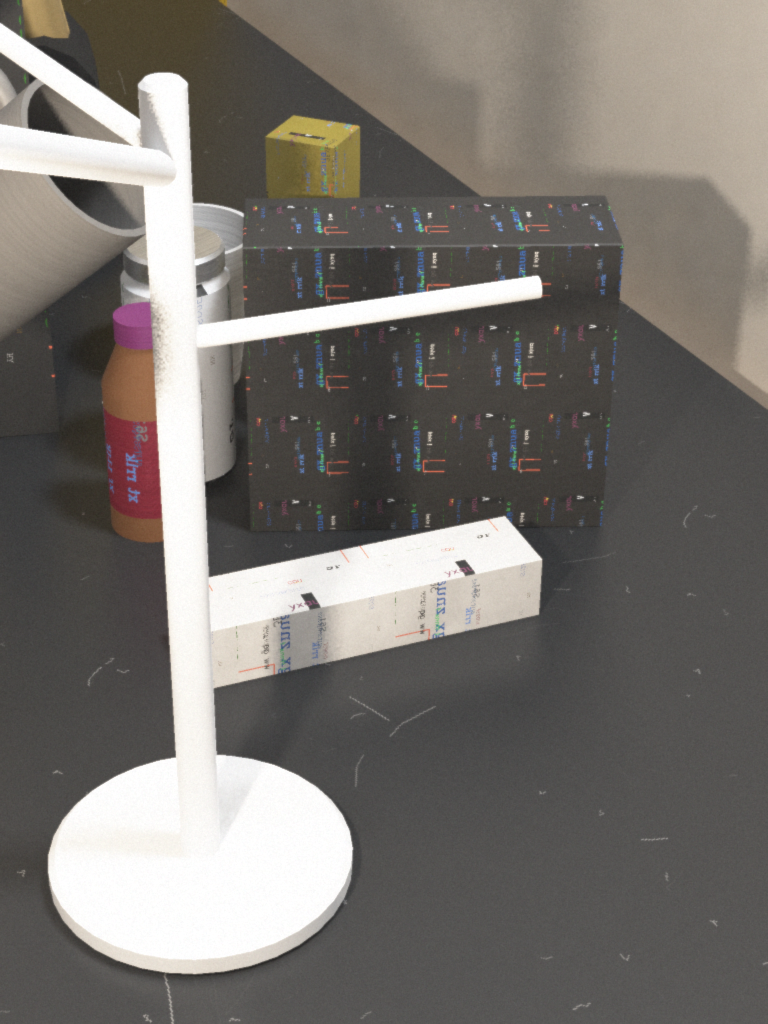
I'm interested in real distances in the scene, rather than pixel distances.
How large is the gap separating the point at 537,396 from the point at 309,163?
18.0 centimetres

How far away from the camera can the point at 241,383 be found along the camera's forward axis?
1248 millimetres

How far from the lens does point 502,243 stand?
1016 mm

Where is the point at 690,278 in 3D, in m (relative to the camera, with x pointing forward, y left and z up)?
(1.349, -0.208, 0.159)

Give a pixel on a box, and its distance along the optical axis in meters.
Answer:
[431, 379], 1.053 meters

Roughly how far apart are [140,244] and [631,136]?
17.31 inches

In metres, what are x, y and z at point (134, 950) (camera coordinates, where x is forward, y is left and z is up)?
(0.804, 0.101, -0.178)

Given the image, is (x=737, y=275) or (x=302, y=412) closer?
(x=302, y=412)

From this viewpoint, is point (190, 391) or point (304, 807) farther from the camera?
point (304, 807)

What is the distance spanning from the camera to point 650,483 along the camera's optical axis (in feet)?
3.765

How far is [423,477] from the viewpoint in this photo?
1.084 meters

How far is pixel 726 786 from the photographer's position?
0.915 metres

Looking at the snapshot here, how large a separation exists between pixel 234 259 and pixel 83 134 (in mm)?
373

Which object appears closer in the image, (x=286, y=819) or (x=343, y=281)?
(x=286, y=819)

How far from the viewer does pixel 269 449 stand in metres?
1.071

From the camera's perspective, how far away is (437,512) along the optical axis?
3.597 ft

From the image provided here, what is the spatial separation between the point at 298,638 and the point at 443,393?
0.544 feet

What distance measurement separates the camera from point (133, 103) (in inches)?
65.98
